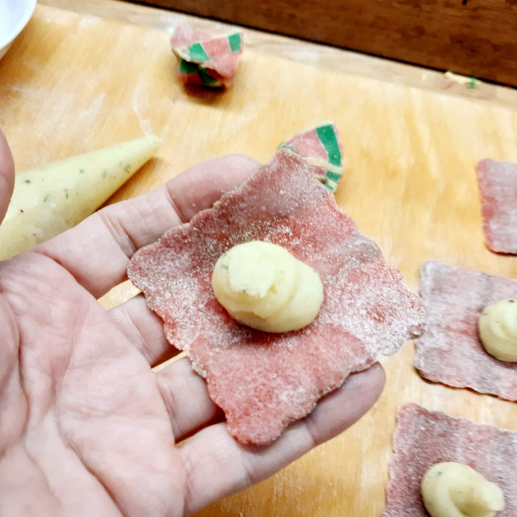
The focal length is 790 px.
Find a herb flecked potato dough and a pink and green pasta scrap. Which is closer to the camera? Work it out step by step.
Herb flecked potato dough: at (266, 287), depth ≈ 24.8 cm
Pink and green pasta scrap: at (206, 56), depth ≈ 35.9 cm
Comparison: 24.8 < 35.9
Answer: herb flecked potato dough
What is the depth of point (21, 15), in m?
0.357
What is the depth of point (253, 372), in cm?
25.2
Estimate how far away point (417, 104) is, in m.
0.374
